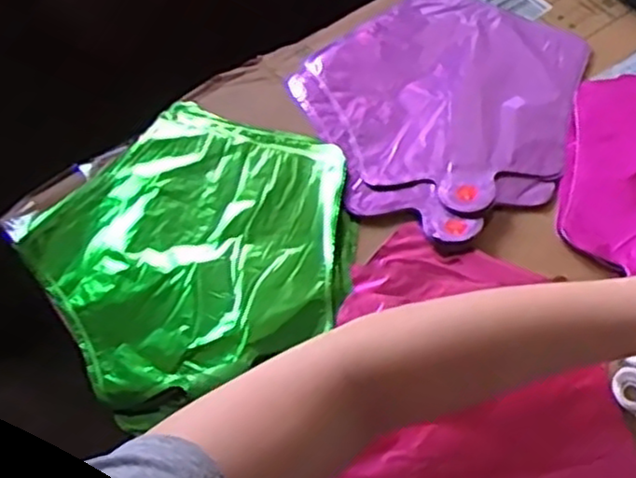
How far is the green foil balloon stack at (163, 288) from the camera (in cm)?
55.3
